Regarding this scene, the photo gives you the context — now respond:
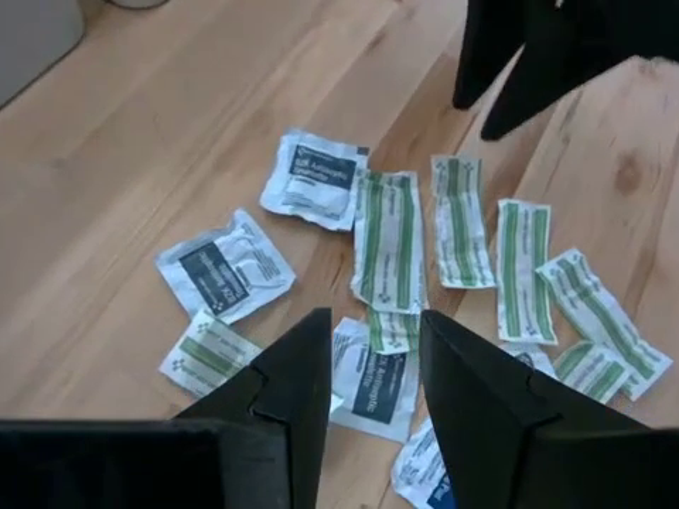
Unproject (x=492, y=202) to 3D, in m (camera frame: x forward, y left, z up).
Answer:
(0.280, -0.094, 0.032)

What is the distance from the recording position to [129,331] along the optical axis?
0.217 meters

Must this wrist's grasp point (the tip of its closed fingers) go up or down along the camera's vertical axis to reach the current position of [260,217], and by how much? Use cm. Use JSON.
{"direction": "up", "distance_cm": 4.0}

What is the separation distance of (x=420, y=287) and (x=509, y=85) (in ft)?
0.360

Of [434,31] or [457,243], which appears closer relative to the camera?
[457,243]

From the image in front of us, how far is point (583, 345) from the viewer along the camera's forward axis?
257 millimetres

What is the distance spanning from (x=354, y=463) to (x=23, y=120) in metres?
0.246

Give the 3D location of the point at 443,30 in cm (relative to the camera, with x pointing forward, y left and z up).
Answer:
(32.3, -7.3, 15.8)

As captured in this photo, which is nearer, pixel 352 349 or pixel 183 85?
pixel 352 349

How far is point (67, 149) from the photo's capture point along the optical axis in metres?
0.242

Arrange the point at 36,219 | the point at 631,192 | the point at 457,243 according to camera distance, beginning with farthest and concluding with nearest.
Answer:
the point at 631,192 > the point at 457,243 > the point at 36,219

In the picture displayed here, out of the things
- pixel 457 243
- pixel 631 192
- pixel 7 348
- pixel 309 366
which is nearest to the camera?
pixel 309 366

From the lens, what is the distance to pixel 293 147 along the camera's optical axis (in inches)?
10.45

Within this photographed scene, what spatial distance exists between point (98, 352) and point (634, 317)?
0.294 m

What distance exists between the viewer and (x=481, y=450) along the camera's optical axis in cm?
7.2

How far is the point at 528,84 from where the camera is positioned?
21.1cm

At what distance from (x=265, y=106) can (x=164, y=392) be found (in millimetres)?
169

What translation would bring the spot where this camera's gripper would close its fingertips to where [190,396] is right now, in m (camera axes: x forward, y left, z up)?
(0.102, 0.079, -0.046)

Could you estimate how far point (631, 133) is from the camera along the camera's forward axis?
32.2cm

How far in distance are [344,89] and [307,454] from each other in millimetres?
254

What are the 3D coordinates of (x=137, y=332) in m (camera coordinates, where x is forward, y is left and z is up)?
(0.217, 0.096, -0.037)

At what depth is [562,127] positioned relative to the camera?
31.2cm

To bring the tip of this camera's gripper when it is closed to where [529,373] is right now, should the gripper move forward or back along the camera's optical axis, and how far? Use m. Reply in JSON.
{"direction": "back", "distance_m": 0.037}

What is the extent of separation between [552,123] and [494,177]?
67 millimetres

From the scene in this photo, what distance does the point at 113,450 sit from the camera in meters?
0.034

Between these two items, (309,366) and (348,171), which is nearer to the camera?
(309,366)

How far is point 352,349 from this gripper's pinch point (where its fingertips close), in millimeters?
125
